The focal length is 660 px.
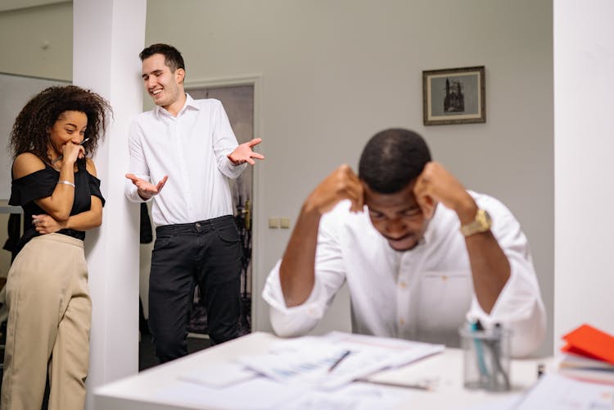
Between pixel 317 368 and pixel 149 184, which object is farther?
pixel 149 184

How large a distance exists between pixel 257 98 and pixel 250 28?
0.57m

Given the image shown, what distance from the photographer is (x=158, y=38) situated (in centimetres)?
552

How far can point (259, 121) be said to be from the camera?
5145 millimetres

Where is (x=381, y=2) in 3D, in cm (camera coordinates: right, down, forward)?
(54, -146, 476)

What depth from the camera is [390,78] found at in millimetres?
4730

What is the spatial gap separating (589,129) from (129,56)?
2.12 meters

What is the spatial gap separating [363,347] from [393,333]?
0.34m

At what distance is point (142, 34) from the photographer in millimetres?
3273

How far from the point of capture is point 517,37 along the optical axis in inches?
172

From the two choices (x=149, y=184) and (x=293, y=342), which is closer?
(x=293, y=342)

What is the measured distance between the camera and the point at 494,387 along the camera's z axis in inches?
45.5

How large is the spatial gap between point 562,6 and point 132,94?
2.01 metres

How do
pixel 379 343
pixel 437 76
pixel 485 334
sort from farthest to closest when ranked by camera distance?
pixel 437 76
pixel 379 343
pixel 485 334

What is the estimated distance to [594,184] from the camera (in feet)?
6.59

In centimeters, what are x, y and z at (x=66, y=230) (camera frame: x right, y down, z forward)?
(-104, 11, 284)

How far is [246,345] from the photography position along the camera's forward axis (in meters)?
1.53

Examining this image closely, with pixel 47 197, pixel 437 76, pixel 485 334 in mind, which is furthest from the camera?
pixel 437 76

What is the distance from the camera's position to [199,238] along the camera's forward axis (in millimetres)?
3057

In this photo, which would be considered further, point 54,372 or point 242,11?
point 242,11

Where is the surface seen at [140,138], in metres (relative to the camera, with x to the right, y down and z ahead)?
(-0.79, -0.32, 3.12)

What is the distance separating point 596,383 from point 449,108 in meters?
3.48

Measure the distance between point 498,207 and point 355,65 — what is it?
10.8 feet
